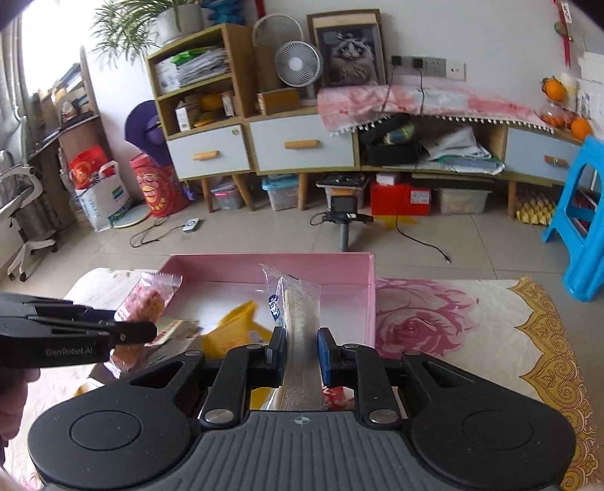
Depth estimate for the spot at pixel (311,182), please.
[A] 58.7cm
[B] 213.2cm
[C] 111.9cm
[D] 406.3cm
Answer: [C] 111.9cm
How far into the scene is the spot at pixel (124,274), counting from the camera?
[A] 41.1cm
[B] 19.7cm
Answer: [A] 41.1cm
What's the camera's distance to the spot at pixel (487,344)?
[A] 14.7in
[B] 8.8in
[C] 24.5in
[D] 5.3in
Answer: [B] 8.8in
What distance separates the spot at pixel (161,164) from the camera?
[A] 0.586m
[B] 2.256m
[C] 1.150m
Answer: [C] 1.150m
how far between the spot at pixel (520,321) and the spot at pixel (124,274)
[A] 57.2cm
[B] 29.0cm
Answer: [A] 57.2cm
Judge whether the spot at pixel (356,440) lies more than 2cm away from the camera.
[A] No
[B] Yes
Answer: [B] Yes
